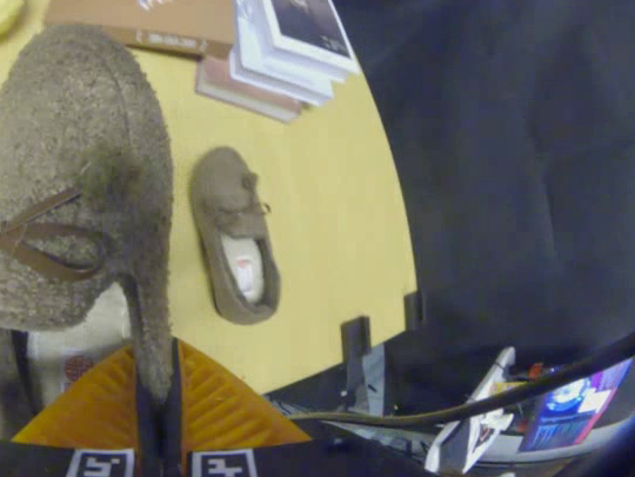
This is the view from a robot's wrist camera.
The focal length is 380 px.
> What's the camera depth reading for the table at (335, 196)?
608 millimetres
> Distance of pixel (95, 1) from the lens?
344 millimetres
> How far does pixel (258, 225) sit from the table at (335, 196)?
225 millimetres
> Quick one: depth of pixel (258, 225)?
412 millimetres
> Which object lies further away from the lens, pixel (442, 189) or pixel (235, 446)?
Pixel (442, 189)
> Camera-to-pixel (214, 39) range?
427 millimetres
